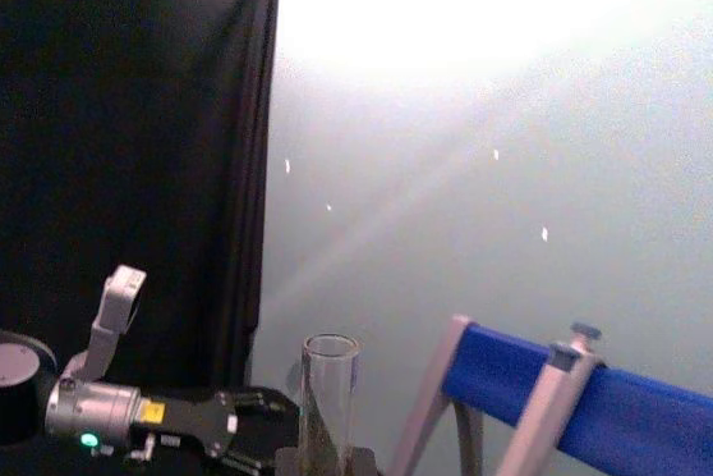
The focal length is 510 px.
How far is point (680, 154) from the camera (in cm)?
40.7
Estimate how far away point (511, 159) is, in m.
0.554
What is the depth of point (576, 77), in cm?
48.9
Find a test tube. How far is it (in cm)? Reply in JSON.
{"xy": [327, 355], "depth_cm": 13.6}
